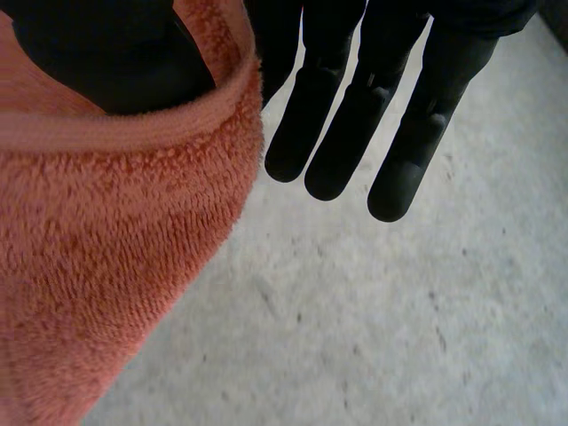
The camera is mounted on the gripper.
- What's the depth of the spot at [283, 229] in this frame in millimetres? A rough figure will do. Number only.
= 581
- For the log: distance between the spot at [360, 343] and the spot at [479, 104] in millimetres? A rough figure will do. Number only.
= 677
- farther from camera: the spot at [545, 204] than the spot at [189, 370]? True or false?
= true
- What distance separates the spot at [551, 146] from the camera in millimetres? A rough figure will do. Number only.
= 878
